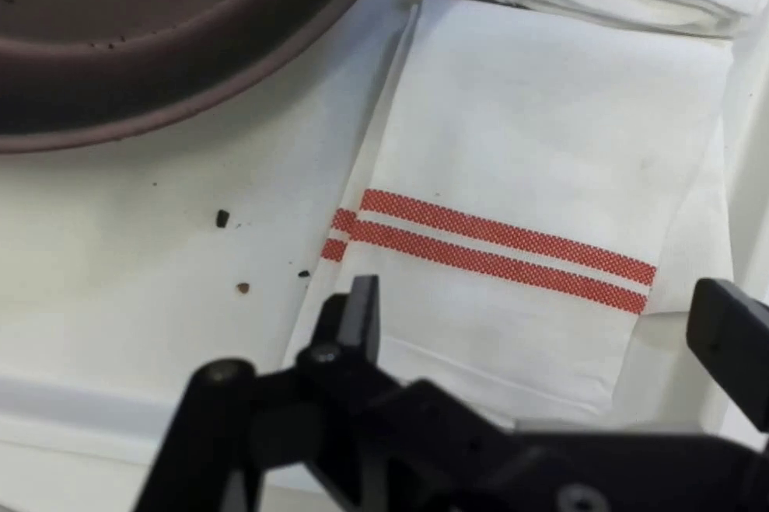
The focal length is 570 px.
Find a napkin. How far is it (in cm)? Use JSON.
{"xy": [526, 163], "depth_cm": 25.1}
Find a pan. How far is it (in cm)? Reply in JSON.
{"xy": [106, 69], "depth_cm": 23.1}
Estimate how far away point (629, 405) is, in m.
0.286
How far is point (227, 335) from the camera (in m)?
0.261
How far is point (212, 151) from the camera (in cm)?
25.3
